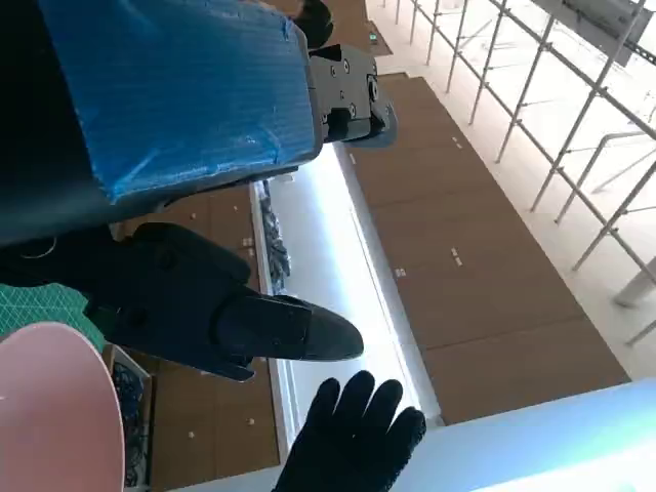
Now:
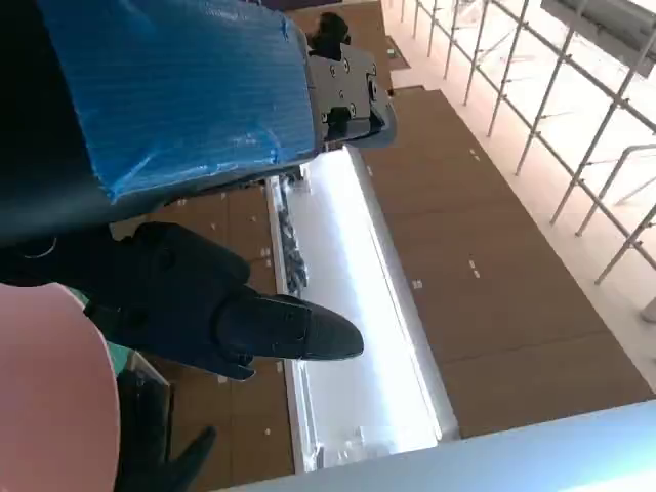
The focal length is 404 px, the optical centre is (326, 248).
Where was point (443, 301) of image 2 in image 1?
[426, 289]
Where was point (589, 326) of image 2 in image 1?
[568, 312]
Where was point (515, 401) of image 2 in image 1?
[496, 386]
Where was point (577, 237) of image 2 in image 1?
[556, 224]
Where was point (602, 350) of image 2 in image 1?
[579, 334]
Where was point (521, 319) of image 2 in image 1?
[502, 306]
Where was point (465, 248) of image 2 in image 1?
[448, 236]
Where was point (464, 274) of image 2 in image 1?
[448, 263]
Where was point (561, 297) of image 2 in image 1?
[540, 284]
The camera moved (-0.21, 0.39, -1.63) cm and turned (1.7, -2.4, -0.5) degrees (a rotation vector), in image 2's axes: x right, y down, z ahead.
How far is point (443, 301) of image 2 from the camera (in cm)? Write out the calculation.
Same point in image 1: (426, 289)
Lens distortion: small
With the camera's turn undone = (426, 289) rotated by (-1.7, 2.4, 0.5) degrees = (444, 303)
Disparity in y = 303 - 301 = 2 px, too small to triangulate
Depth ≈ 212.9 cm
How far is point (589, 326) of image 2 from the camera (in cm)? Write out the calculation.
Same point in image 1: (568, 312)
Lens distortion: small
With the camera's turn undone = (568, 312) rotated by (-1.7, 2.4, 0.5) degrees = (592, 328)
Disparity in x = 592 - 589 = 3 px, too small to triangulate
Depth ≈ 196.4 cm
